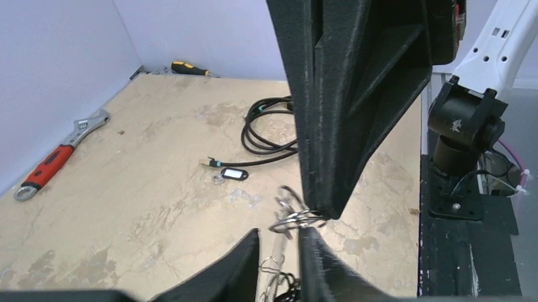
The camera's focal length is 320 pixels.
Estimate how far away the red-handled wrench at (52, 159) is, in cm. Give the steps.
True size ≈ 24.7 cm
Edges: (14, 198), (102, 110)
Size in the image = √((102 - 14)² + (198 - 110)²) = 124 px
Distance = focal length × true size / size in the image = 320 × 24.7 / 124 = 63.7 cm
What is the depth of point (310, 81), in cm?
10.5
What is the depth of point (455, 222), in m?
0.439
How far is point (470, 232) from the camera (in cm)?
42.4
